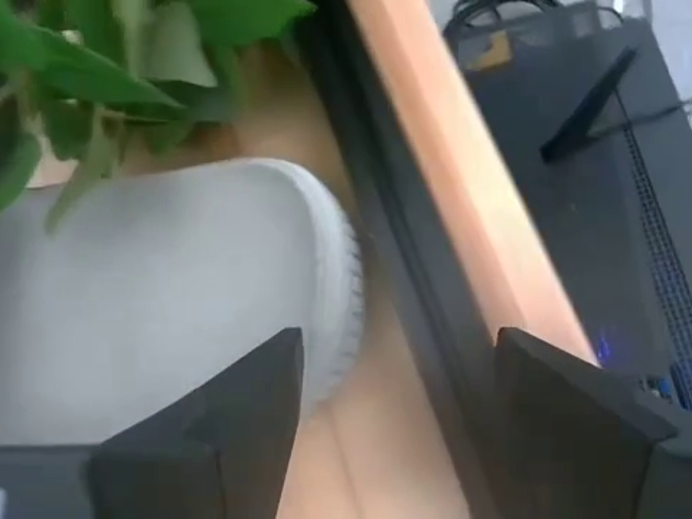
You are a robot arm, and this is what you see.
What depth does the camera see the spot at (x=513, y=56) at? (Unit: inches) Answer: about 20.7 inches
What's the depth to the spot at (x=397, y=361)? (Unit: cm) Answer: about 13.6 centimeters
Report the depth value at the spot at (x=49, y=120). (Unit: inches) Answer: about 4.9 inches
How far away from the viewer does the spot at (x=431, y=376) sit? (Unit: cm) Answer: about 11.6 centimeters
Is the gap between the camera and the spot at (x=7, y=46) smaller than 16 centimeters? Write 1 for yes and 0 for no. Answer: 1
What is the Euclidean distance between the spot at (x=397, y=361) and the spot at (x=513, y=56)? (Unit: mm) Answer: about 500 millimeters
